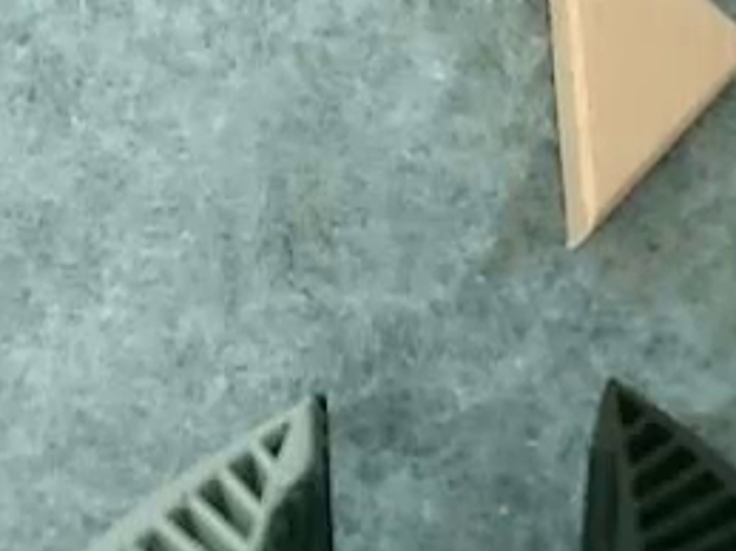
Estimate the distance from the camera to the tan triangle seen at <632, 49>. (in centimeters)
15.1 centimeters

How far does the point at <370, 538> lie from the point of view of this shot (centimeters)?
14.7 centimeters

distance camera the point at <404, 12>
(in centimeters)
16.1 centimeters

